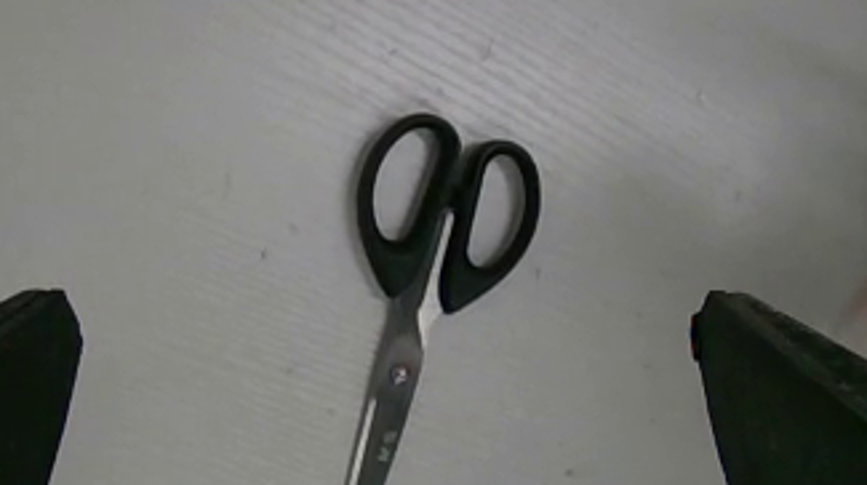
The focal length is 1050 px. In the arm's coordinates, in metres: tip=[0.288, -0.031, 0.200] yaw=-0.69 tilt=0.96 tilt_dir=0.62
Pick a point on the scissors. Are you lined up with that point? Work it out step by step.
Scissors: at (422, 283)
Going straight down, the gripper lands at: (198, 267)
Offset right in the picture ≈ 0.074 m
Offset up in the picture ≈ -0.006 m
Picture right, in the arm's axes = (cos(yaw), sin(yaw)) = (cos(-0.69), sin(-0.69)) = (0.771, -0.637)
Picture up, in the arm's axes = (-sin(yaw), cos(yaw)) = (0.637, 0.771)
Move = offset right × picture right + offset up × picture up = 0.074 × (0.771, -0.637) + (-0.006) × (0.637, 0.771) = (0.053, -0.052) m
New position = tip + move = (0.288, -0.031) + (0.053, -0.052) = (0.341, -0.083) m
Length of the move = √(0.053² + (-0.052)²) = 0.074 m
Lined up (within 0.02 m)? 0.074 ≥ 0.02, so no
